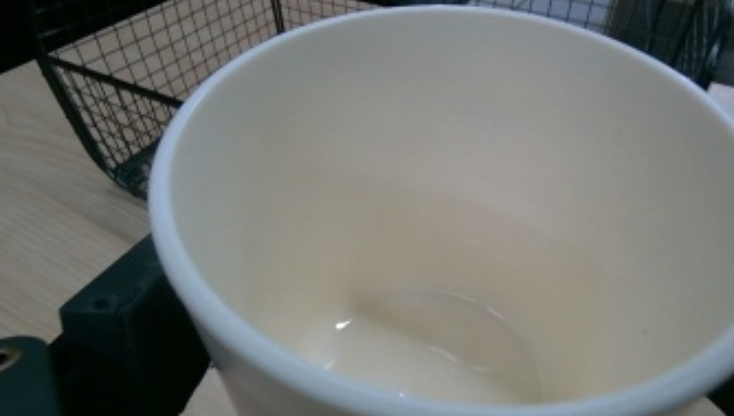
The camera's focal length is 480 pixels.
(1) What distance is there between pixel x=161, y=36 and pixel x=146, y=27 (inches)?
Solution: 1.6 in
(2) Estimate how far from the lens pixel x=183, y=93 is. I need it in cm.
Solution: 44.0 cm
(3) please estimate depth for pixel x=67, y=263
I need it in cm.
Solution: 30.1 cm
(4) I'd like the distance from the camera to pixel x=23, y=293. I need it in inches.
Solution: 11.3 in
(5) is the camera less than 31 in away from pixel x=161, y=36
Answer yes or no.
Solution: Yes
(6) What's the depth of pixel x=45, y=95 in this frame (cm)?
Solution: 44.4 cm
